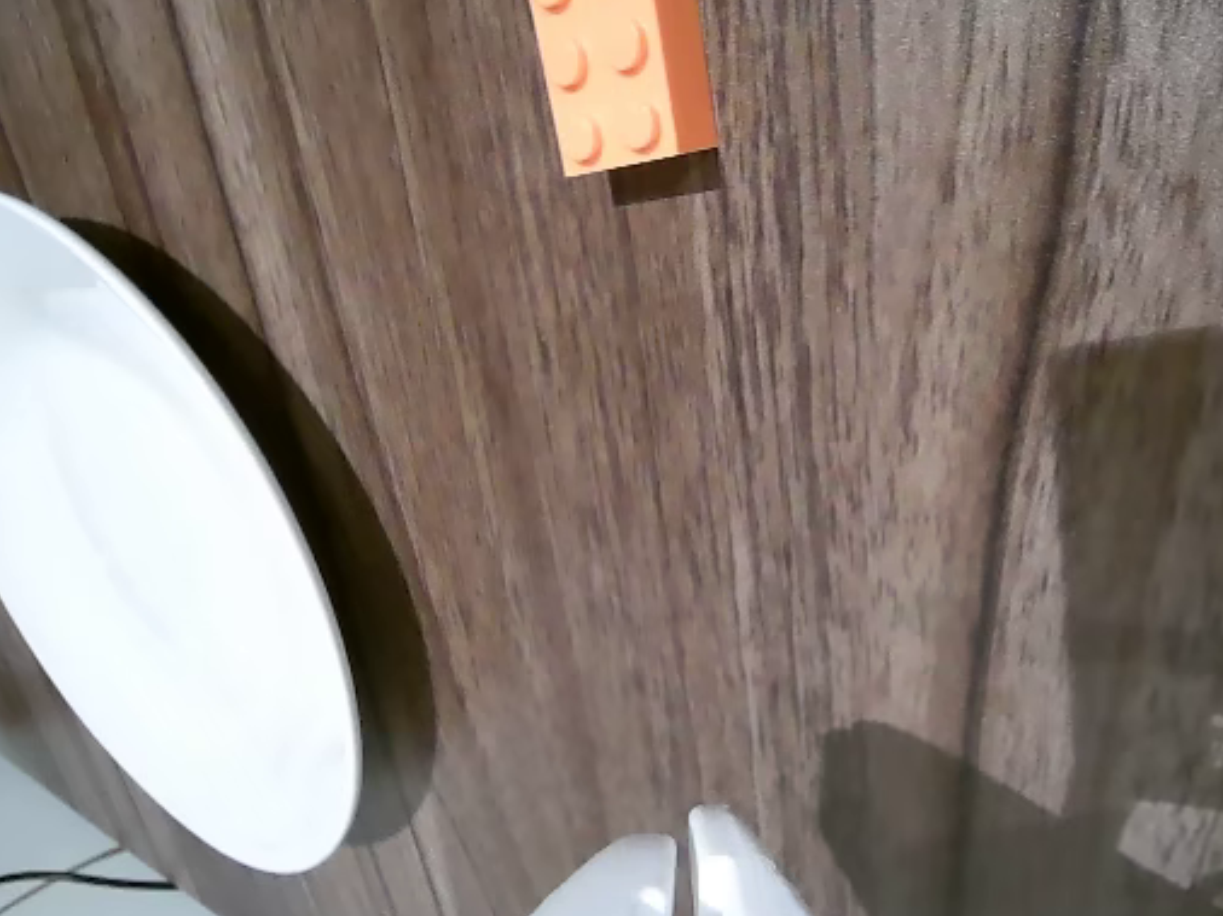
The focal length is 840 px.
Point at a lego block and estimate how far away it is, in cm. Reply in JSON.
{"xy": [617, 25], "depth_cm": 9.8}
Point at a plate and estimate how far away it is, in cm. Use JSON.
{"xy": [117, 520], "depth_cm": 25.6}
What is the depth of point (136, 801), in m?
0.39
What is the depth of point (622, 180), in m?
0.12
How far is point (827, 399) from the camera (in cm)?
11.2
